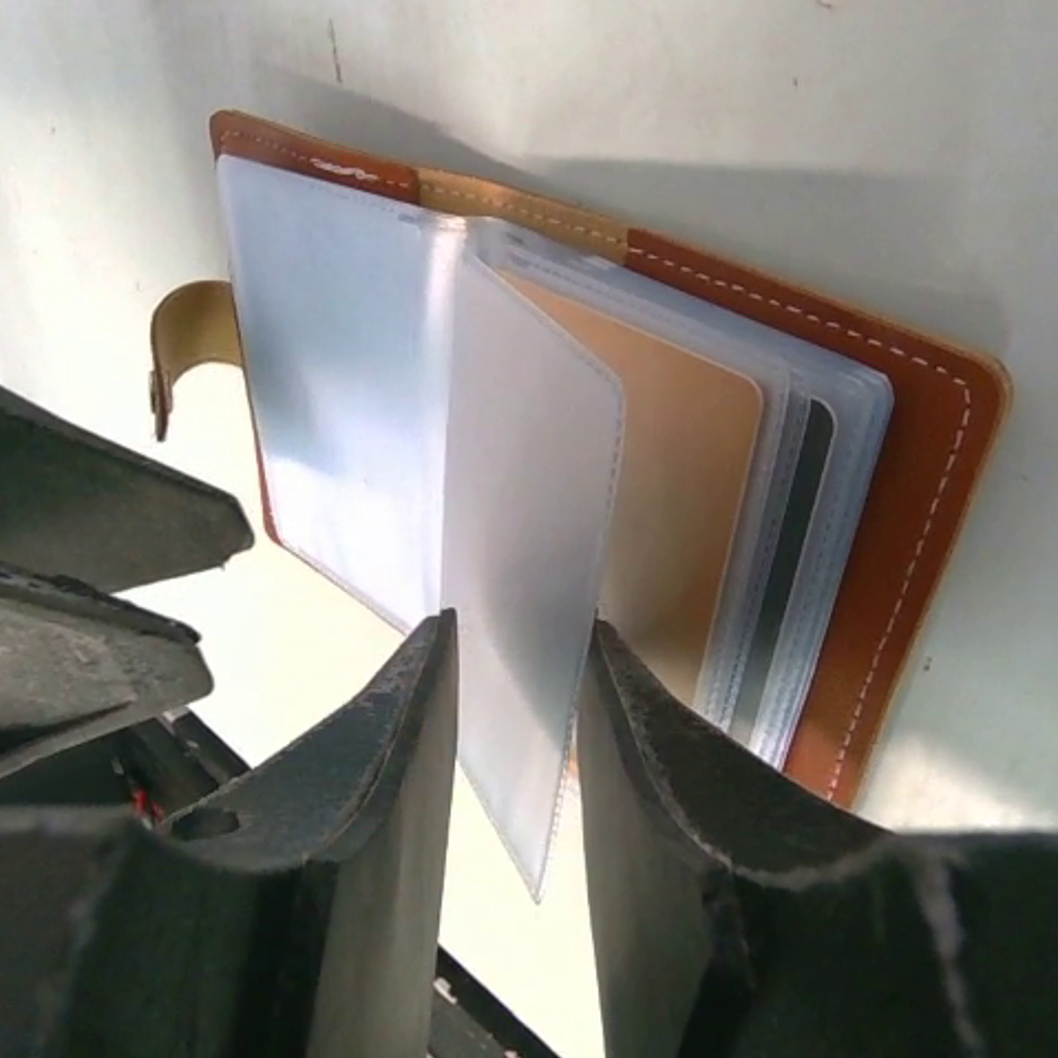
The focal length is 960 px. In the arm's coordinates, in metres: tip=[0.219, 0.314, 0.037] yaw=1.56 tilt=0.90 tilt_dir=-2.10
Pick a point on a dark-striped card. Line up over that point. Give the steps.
Dark-striped card: at (785, 546)
Going straight down, the gripper lands at: (531, 629)
Error right in the image ≈ 0.036 m
Error up in the image ≈ 0.026 m
Image right, in the arm's axes = (cos(yaw), sin(yaw)) = (cos(1.56), sin(1.56)) = (0.011, 1.000)
Image up, in the arm's axes = (-sin(yaw), cos(yaw)) = (-1.000, 0.011)
Move = error right × image right + error up × image up = 0.036 × (0.011, 1.000) + 0.026 × (-1.000, 0.011) = (-0.026, 0.036) m
New position = tip + move = (0.219, 0.314) + (-0.026, 0.036) = (0.193, 0.350) m
Length of the move = √((-0.026)² + 0.036²) = 0.044 m
Lined up before moving (within 0.02 m)? 0.044 ≥ 0.02, so no
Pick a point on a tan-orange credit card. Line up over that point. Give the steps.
Tan-orange credit card: at (685, 509)
Going straight down, the gripper lands at: (531, 629)
Error right in the image ≈ 0.021 m
Error up in the image ≈ 0.026 m
Image right, in the arm's axes = (cos(yaw), sin(yaw)) = (cos(1.56), sin(1.56)) = (0.011, 1.000)
Image up, in the arm's axes = (-sin(yaw), cos(yaw)) = (-1.000, 0.011)
Move = error right × image right + error up × image up = 0.021 × (0.011, 1.000) + 0.026 × (-1.000, 0.011) = (-0.026, 0.021) m
New position = tip + move = (0.219, 0.314) + (-0.026, 0.021) = (0.193, 0.335) m
Length of the move = √((-0.026)² + 0.021²) = 0.033 m
Lined up before moving (within 0.02 m)? 0.033 ≥ 0.02, so no
